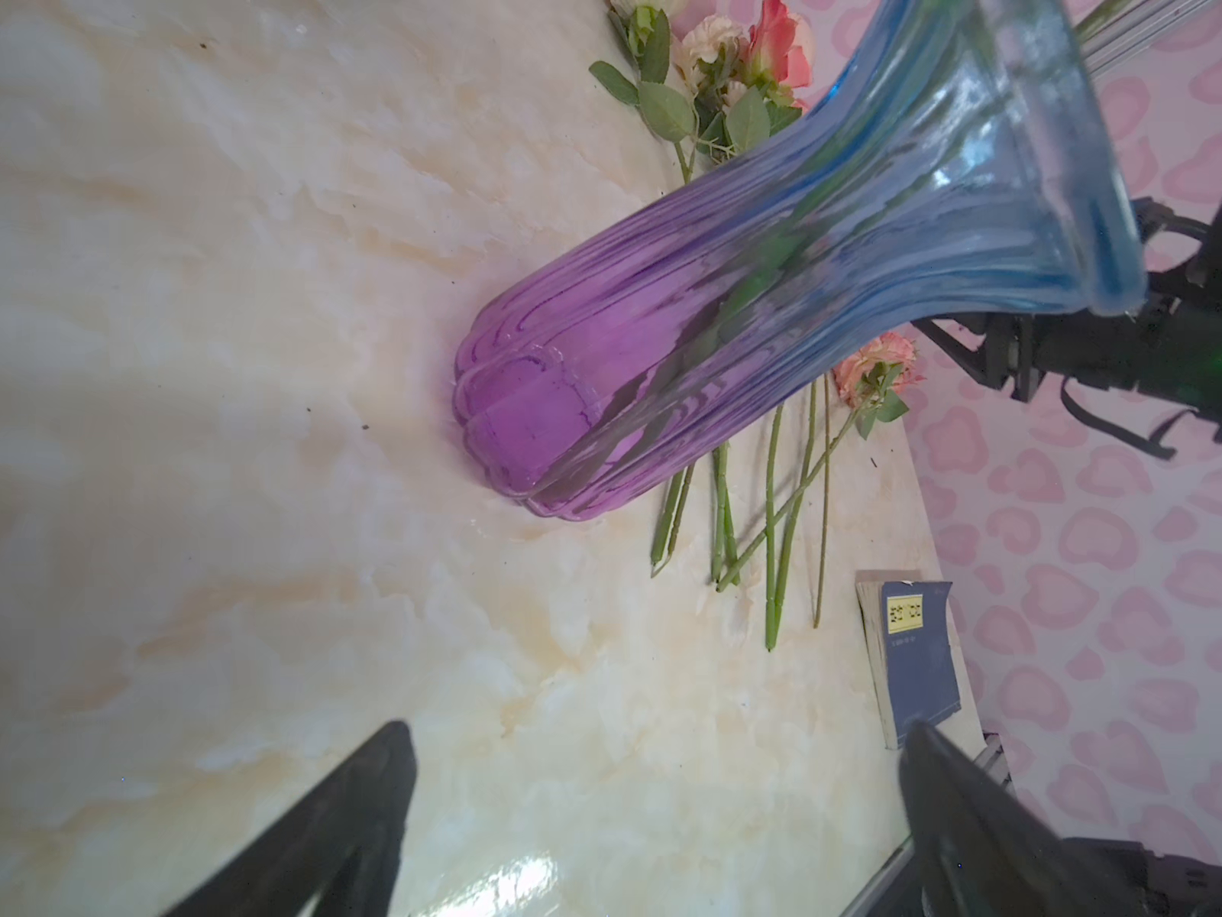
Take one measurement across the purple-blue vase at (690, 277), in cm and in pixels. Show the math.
Physical size ≈ 21.0 cm
Edges: (456, 368), (1100, 118)
Size in pixels = sqrt((1100 - 456)^2 + (368 - 118)^2) = 691 px
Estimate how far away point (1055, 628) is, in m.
0.623
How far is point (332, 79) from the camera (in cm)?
23.5
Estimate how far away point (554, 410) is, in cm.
19.3
